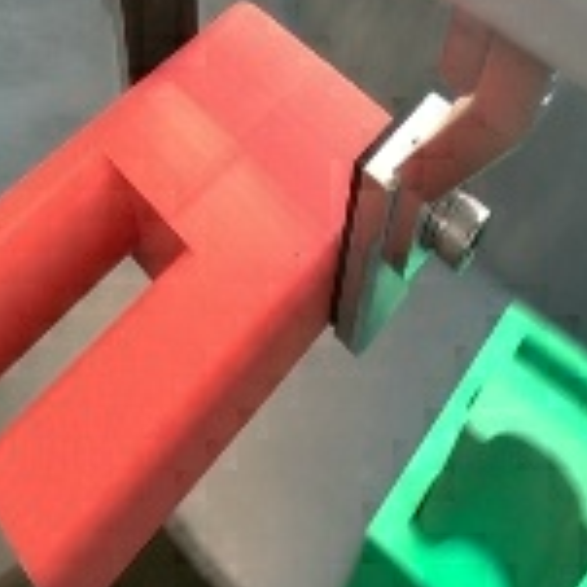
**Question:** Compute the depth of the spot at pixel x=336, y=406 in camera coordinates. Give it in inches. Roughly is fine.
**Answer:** 16

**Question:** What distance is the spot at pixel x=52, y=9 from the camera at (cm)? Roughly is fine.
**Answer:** 44

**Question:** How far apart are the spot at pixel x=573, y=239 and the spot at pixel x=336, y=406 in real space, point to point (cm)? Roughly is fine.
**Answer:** 27

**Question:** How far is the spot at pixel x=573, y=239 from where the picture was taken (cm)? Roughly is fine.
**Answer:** 54

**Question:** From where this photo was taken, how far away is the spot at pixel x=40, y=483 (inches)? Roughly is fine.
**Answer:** 3

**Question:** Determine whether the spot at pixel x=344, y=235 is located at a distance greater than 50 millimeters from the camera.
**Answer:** Yes.

